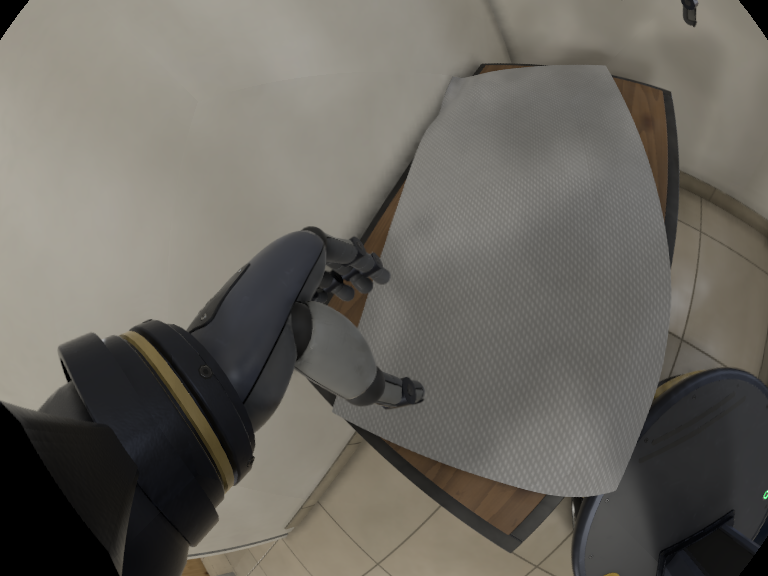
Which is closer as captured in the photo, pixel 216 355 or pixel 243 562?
pixel 216 355

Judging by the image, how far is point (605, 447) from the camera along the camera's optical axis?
0.593 feet

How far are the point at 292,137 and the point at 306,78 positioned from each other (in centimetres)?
8.8

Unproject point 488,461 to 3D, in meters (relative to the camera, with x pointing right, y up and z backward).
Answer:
(0.111, -0.184, -0.237)

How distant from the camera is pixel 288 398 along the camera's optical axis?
1.650 ft

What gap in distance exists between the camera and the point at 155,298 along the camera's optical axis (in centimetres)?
26.4

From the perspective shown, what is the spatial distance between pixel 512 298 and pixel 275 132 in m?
0.35

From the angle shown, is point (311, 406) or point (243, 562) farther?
point (243, 562)

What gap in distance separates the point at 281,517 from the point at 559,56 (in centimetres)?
169.1

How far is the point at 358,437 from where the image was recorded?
30.34 inches

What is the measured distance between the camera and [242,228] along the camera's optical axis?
1.056 feet

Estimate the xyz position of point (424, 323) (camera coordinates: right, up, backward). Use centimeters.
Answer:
(5.0, -4.4, -33.8)

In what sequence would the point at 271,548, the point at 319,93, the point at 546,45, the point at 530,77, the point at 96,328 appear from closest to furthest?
the point at 96,328 → the point at 319,93 → the point at 530,77 → the point at 546,45 → the point at 271,548

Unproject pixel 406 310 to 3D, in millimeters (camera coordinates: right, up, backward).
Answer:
(29, -29, -357)

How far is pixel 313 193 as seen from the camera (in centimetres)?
37.6

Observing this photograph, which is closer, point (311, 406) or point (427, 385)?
point (427, 385)

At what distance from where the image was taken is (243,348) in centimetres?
7.2

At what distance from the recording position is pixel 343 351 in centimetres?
10.1

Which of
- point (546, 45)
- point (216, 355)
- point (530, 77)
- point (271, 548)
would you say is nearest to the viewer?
point (216, 355)

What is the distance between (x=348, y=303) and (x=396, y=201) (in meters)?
0.18

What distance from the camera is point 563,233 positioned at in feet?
0.91

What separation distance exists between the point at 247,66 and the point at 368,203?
0.967ft

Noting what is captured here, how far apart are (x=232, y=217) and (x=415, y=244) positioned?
252 millimetres
